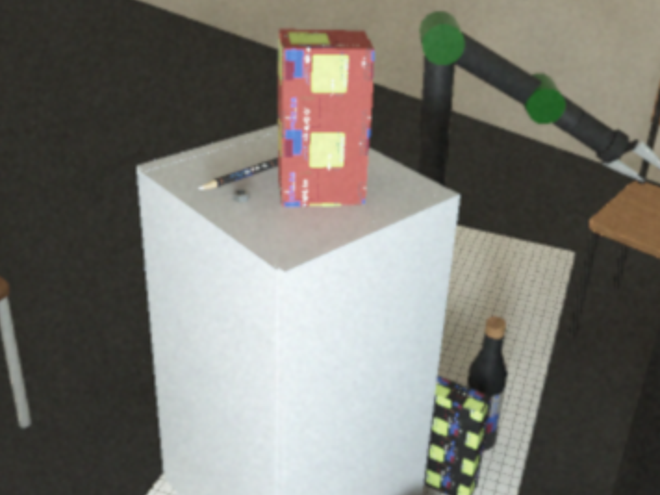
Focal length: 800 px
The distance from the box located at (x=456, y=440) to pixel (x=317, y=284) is 43.3 cm.
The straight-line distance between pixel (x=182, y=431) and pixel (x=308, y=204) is 39.9 cm.
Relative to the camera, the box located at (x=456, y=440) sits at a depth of 113.6 cm.
